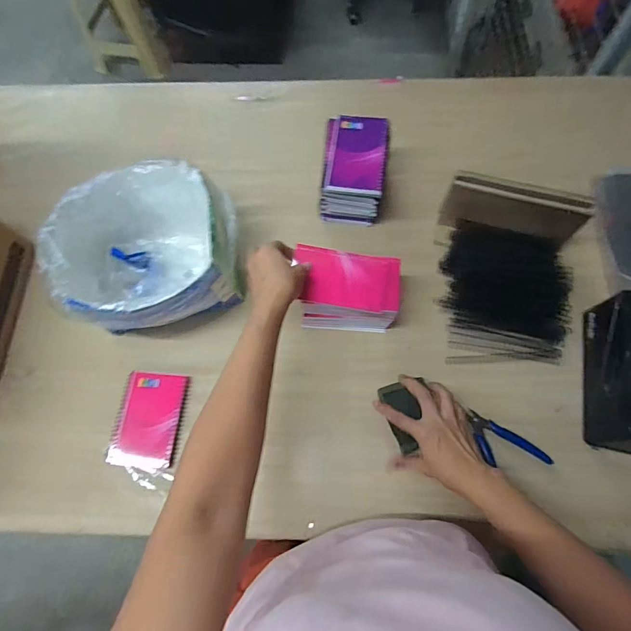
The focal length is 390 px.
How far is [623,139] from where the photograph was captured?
2.629ft

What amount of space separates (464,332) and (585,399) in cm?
18.9

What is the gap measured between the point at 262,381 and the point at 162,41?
2.608 metres

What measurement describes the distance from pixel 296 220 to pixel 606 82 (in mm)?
717

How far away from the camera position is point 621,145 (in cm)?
80.6

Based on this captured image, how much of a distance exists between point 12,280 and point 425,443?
69.1cm

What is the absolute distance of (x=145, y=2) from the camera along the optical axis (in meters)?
2.062

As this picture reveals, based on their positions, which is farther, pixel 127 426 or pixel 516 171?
pixel 516 171

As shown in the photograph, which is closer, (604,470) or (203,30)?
(604,470)

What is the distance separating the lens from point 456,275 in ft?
2.050

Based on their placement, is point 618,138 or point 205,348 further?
point 618,138

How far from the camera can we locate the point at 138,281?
2.036ft

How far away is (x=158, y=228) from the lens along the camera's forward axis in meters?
0.654

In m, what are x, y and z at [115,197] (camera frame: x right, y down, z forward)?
(-0.297, -0.176, 0.573)

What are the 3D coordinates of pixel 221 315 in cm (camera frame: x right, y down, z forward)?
(-15.9, 0.0, 65.2)

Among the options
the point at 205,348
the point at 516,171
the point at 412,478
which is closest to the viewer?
the point at 412,478

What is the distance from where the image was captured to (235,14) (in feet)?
7.301

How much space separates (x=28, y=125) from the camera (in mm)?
784

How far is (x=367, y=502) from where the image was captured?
54.1cm

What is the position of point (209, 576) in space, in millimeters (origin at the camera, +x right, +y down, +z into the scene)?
(-74, 182, 269)

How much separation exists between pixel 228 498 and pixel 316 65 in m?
2.619

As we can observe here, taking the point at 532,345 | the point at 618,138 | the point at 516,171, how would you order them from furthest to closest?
the point at 516,171, the point at 618,138, the point at 532,345

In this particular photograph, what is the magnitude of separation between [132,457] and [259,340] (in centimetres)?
31.3
